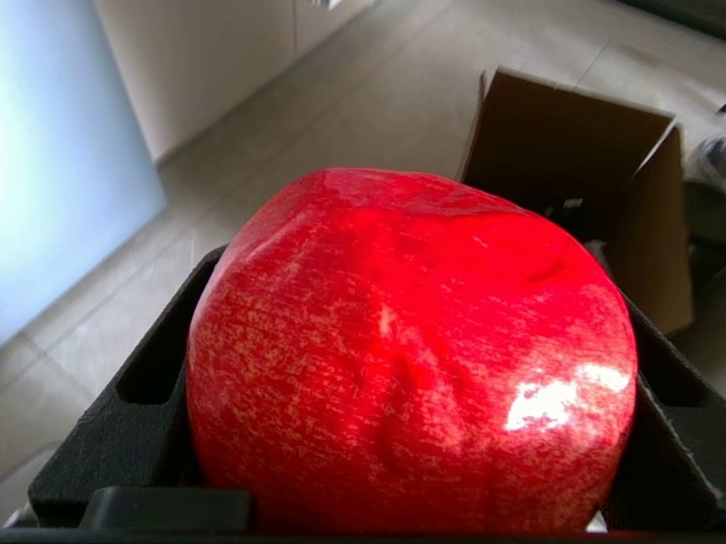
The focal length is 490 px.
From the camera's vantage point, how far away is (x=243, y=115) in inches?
62.00

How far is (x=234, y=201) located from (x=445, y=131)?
73.3 centimetres

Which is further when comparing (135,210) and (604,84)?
(604,84)

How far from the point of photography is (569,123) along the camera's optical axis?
1.153 m

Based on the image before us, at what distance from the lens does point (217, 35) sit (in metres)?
1.242

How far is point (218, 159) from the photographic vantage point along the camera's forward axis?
4.799ft

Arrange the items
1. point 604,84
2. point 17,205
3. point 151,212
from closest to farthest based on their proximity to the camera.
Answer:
point 17,205 → point 151,212 → point 604,84

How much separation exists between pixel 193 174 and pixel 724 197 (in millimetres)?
1355

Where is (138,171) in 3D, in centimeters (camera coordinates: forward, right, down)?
(114.1, -53.3, -23.8)

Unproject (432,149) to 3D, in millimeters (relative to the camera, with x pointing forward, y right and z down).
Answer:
(1572, 220, -395)

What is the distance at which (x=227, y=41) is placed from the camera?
1286mm

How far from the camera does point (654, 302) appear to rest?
37.60 inches

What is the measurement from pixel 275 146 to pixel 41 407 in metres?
0.942

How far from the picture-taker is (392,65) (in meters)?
1.797

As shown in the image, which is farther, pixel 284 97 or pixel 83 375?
pixel 284 97

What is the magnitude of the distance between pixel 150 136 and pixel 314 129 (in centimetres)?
53.3

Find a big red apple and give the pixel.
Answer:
(395, 362)

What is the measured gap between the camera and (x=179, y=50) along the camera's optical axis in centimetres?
116.4
